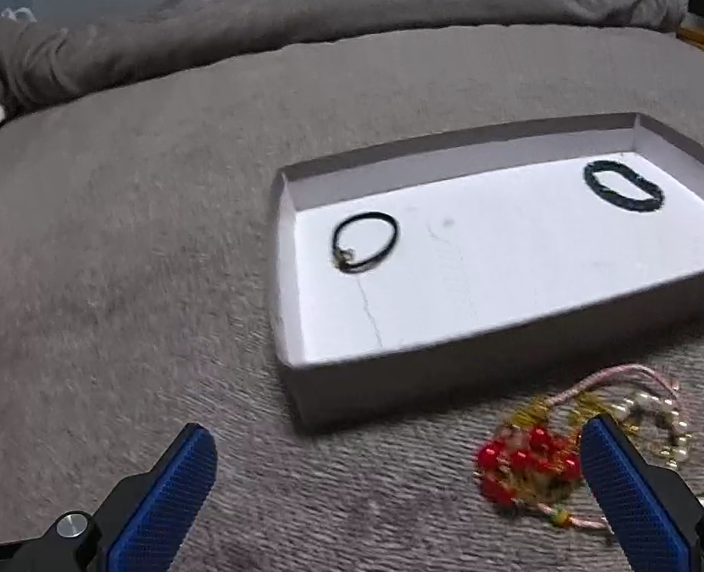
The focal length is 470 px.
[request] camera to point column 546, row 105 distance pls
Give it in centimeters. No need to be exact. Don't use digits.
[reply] forty-four centimetres
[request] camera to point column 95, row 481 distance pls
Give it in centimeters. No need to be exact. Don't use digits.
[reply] sixteen centimetres
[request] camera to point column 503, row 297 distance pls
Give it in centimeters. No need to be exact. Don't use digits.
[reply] twenty-two centimetres
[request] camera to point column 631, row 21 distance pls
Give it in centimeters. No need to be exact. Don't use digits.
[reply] eighty centimetres
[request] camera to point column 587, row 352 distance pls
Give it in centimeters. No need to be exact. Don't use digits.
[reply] seventeen centimetres
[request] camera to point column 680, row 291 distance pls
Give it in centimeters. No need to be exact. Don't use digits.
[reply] sixteen centimetres
